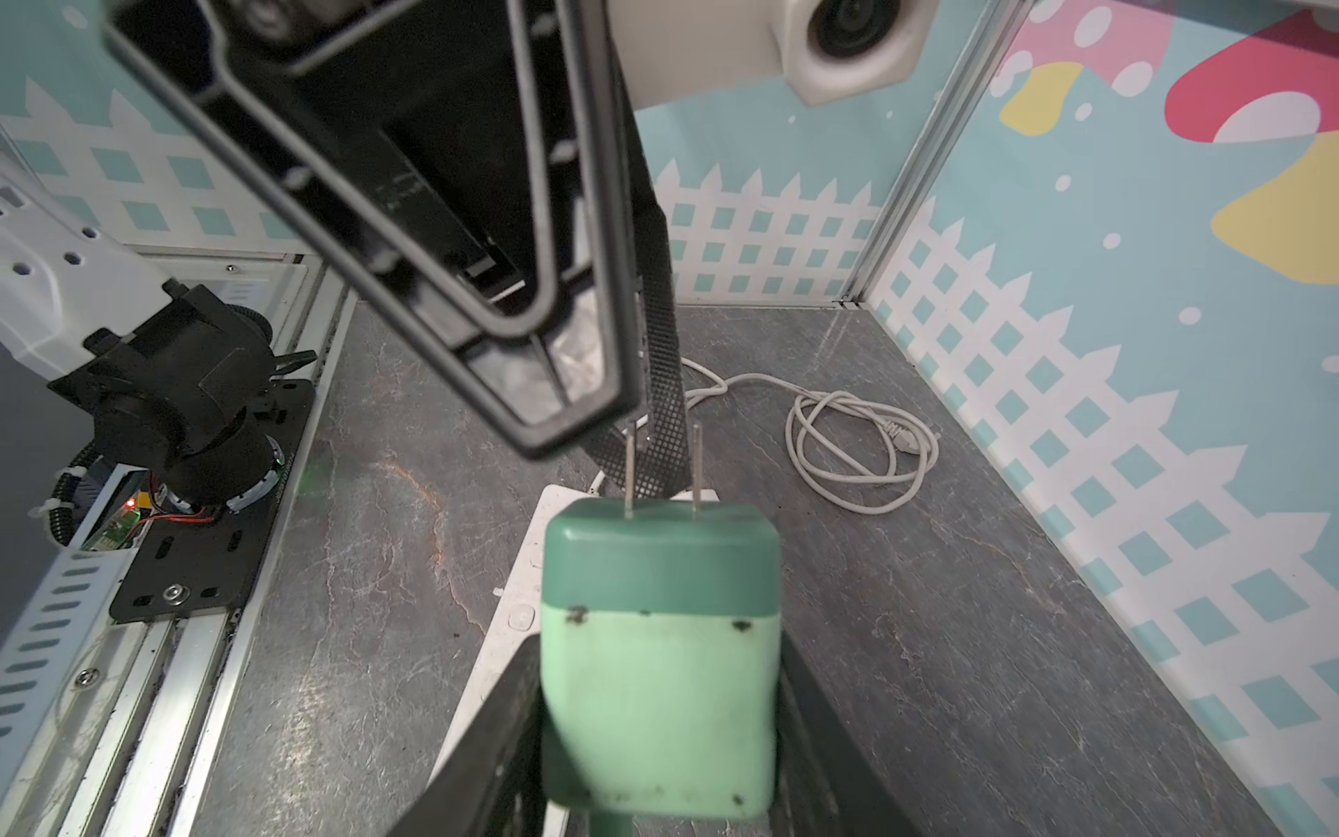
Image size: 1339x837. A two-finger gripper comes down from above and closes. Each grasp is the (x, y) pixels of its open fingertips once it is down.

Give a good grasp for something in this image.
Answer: [[894, 463], [928, 490]]

